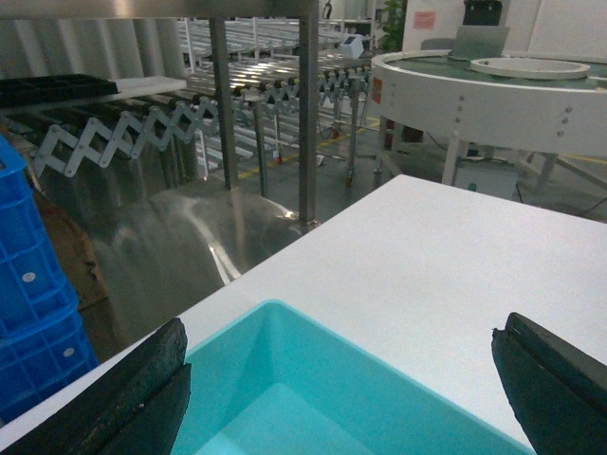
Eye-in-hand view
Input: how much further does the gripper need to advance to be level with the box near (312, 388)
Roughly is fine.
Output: Around 15 centimetres
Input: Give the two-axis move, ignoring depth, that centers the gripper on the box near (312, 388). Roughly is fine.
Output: Left 1 centimetre; down 22 centimetres
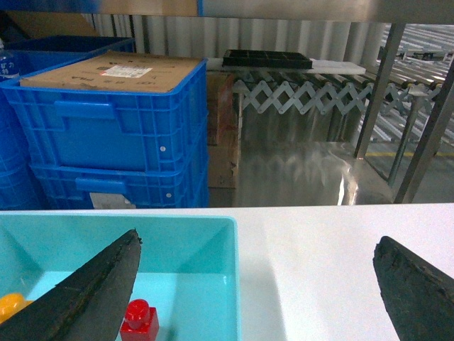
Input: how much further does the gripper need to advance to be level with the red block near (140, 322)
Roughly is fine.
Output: Around 10 centimetres
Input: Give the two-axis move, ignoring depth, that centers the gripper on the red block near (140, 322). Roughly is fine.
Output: Left 10 centimetres; down 20 centimetres
